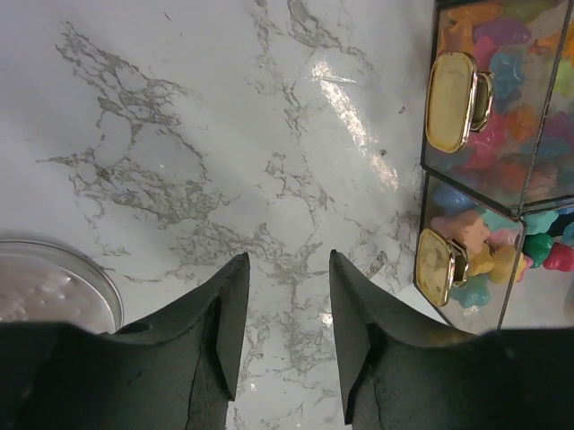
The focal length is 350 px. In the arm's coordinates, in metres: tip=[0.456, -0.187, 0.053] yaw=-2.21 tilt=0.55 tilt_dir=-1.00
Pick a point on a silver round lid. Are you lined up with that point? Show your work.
Silver round lid: at (50, 282)
Going straight down, the gripper lands at: (273, 225)
Offset right in the picture ≈ -0.105 m
Offset up in the picture ≈ -0.013 m
Picture right, in the arm's axes = (cos(yaw), sin(yaw)) = (cos(-2.21), sin(-2.21)) = (-0.597, -0.803)
Picture up, in the arm's axes = (-sin(yaw), cos(yaw)) = (0.803, -0.597)
Move = offset right × picture right + offset up × picture up = -0.105 × (-0.597, -0.803) + (-0.013) × (0.803, -0.597) = (0.052, 0.092) m
New position = tip + move = (0.456, -0.187) + (0.052, 0.092) = (0.508, -0.095) m
Distance to move = √(0.052² + 0.092²) = 0.106 m
Lined up (within 0.02 m)? 0.106 ≥ 0.02, so no
